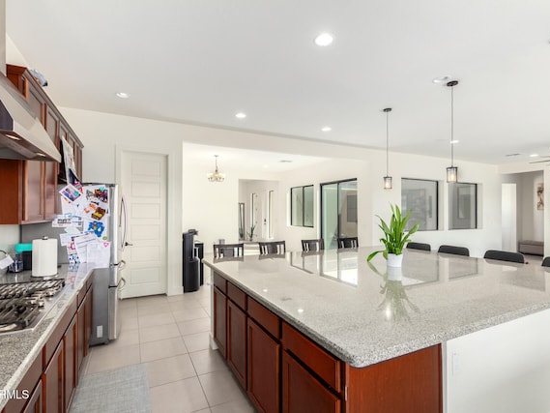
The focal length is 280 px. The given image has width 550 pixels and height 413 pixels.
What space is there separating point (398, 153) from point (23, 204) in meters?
7.09

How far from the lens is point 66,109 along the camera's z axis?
3.92 m

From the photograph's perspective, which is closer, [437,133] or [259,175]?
[437,133]

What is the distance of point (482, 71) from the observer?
9.57 feet

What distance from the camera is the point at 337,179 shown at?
7.56m

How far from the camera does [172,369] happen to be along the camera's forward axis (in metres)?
2.51

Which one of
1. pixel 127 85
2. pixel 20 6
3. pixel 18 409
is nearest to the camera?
pixel 18 409

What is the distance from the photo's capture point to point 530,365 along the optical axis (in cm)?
178

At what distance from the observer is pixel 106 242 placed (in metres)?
2.83

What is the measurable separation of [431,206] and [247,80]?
6.60m

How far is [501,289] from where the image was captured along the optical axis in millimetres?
1850

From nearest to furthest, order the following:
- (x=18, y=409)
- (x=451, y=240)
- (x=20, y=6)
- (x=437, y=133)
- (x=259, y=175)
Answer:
(x=18, y=409) → (x=20, y=6) → (x=437, y=133) → (x=451, y=240) → (x=259, y=175)

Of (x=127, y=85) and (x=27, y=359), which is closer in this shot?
(x=27, y=359)

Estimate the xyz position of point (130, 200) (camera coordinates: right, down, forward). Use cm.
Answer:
(-229, -9, 445)

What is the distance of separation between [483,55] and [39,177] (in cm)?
392

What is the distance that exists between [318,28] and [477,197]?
854cm

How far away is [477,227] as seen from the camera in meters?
8.38

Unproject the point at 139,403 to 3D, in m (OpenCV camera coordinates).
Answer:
(-1.00, 1.45, 2.07)

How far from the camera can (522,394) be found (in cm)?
175

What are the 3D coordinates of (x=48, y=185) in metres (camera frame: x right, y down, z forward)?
(-1.93, -0.18, 2.40)

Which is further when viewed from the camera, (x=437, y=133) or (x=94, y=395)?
(x=437, y=133)

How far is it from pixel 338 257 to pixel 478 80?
245 cm

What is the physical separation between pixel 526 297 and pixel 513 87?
2790mm
